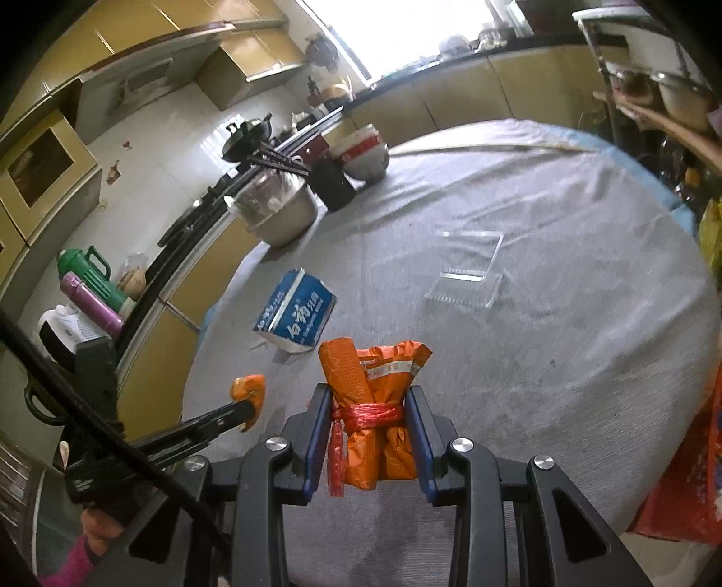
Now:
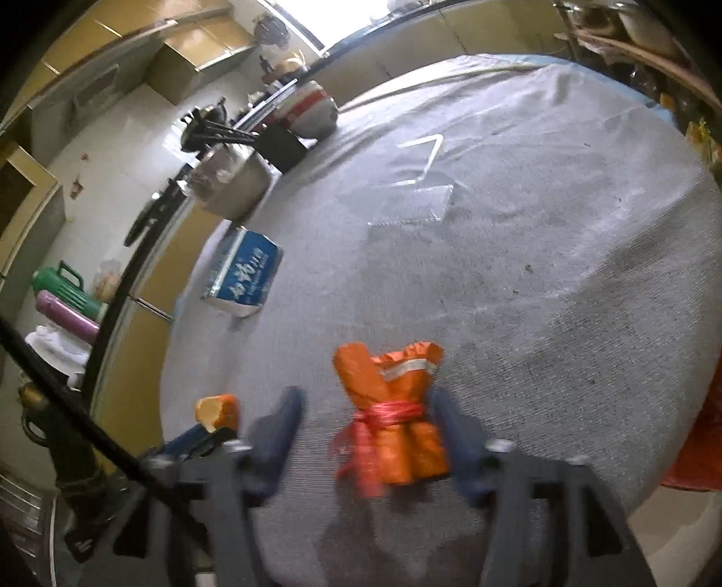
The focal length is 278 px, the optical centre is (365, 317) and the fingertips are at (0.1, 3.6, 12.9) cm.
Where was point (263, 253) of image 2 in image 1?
[319, 298]
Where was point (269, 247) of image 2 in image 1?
[324, 293]
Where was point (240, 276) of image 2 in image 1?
[296, 317]
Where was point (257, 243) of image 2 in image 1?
[314, 287]
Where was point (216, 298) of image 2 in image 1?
[272, 334]
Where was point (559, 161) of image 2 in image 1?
[592, 266]
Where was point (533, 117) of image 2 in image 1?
[574, 212]
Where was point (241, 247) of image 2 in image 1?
[298, 288]
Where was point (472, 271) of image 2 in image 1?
[510, 358]
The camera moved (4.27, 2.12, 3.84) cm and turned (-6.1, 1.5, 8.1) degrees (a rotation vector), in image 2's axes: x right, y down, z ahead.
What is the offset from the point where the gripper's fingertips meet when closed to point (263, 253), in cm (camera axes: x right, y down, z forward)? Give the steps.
Match in image 1: (319, 298)
Lens distortion: too large to triangulate
Depth ≈ 28.3 cm
Right of the camera ≈ -11.0 cm
Down from the camera ≈ -7.0 cm
Offset = (right, down, depth) - fingertips = (-11.0, -7.0, 28.3) - (0.1, 3.6, 12.9) = (-11.1, -10.6, 15.4) cm
Would the fingertips close on that exact spot? no
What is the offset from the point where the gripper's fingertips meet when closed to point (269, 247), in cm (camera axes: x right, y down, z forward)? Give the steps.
Match in image 1: (324, 293)
Lens distortion: too large to triangulate
Depth ≈ 28.8 cm
Right of the camera ≈ -10.6 cm
Down from the camera ≈ -7.8 cm
Offset = (right, down, depth) - fingertips = (-10.6, -7.8, 28.8) - (0.1, 3.6, 12.9) = (-10.7, -11.4, 15.9) cm
Would the fingertips close on that exact spot? no
